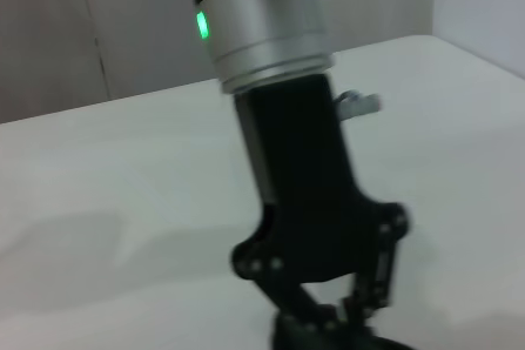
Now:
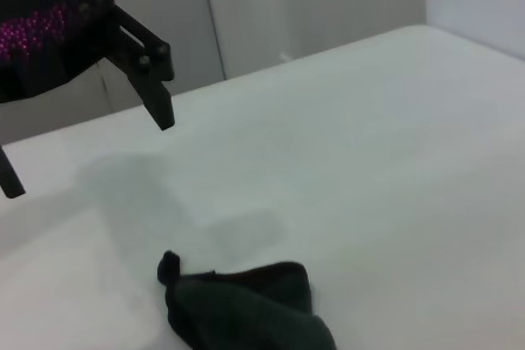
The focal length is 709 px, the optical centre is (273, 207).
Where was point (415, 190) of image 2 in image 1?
[412, 197]
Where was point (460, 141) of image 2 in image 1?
[458, 153]
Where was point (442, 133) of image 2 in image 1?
[441, 143]
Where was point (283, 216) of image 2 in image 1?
hidden
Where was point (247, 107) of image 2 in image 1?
hidden
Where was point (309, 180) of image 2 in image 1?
hidden
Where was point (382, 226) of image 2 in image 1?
hidden
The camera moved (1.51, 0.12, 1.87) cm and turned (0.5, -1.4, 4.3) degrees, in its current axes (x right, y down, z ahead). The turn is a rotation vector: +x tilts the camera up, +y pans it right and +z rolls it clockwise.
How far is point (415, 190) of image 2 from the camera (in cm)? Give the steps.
Match in image 1: (412, 197)
Lens distortion: small
With the camera's turn undone = (412, 197) rotated by (-0.5, 1.4, -4.3) degrees = (429, 192)
Disparity in x = 429 - 415 = 14 px
Pixels from centre = 429 - 273 = 156 px
Depth = (focal length * move right - pixels from centre * move ahead) / disparity = (709 * 1.51 - 156 * 1.87) / 14 = (1070.59 - 291.72) / 14 = 778.87 / 14 = 55.6 cm
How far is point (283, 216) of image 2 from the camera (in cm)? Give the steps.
Match in image 1: hidden, so can't triangulate
Depth ~ 55.2 cm
